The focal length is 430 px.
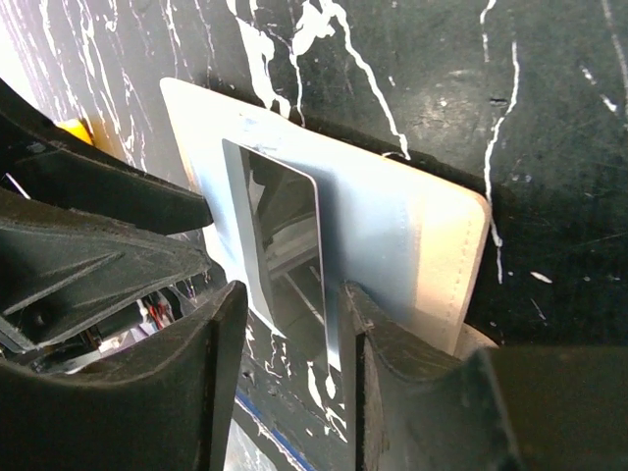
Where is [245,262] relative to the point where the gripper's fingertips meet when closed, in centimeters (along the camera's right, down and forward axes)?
(-2.3, -0.7, 4.9)

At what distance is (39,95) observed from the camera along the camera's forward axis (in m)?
0.52

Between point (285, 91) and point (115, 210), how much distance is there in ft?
0.35

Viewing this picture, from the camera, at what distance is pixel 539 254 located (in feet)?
0.31

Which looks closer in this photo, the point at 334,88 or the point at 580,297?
the point at 580,297

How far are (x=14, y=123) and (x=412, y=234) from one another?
0.17m

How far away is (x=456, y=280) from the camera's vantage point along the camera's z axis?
108 mm

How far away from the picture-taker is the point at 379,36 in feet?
0.34

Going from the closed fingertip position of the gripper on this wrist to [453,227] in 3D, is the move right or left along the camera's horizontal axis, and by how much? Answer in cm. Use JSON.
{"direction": "right", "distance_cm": 4.3}

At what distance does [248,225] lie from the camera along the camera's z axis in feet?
0.60

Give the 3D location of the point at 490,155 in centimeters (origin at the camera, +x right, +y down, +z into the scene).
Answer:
(3.9, -1.8, 9.4)

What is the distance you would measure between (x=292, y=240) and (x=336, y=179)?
4.1 centimetres

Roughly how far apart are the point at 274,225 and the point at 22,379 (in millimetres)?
132

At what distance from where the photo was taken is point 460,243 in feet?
0.34

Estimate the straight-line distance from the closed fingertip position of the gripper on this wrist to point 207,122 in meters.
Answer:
0.08

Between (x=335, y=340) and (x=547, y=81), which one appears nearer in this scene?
(x=547, y=81)

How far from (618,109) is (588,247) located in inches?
1.08

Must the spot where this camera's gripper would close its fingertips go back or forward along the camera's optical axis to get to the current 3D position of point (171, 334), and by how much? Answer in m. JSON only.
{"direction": "back", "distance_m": 0.055}

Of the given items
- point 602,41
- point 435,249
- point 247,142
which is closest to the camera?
point 602,41

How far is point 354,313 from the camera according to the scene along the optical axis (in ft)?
0.35

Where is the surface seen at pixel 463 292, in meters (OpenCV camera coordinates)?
(0.038, 0.015, 0.108)

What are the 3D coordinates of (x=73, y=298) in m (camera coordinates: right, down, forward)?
(-0.102, 0.027, 0.179)

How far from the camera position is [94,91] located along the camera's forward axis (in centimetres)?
32.2

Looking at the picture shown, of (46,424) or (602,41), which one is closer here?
(46,424)

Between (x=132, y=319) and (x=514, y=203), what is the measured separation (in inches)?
16.98

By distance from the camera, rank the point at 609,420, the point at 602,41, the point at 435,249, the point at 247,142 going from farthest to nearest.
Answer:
the point at 247,142, the point at 435,249, the point at 602,41, the point at 609,420

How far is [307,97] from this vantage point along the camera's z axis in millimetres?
134
